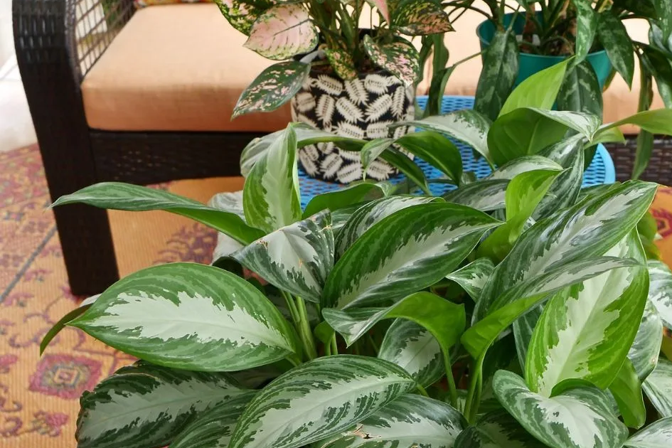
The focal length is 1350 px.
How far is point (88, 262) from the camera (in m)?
2.27
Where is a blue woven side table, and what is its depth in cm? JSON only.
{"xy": [468, 163], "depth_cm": 184.2}
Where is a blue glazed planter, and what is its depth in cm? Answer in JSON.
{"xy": [540, 61], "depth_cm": 174.5}
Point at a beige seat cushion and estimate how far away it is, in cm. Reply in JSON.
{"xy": [620, 100], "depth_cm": 209.8}
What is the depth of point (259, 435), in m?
1.12
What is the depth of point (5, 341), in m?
2.21
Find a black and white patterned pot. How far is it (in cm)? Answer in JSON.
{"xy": [349, 120], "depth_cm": 169.0}
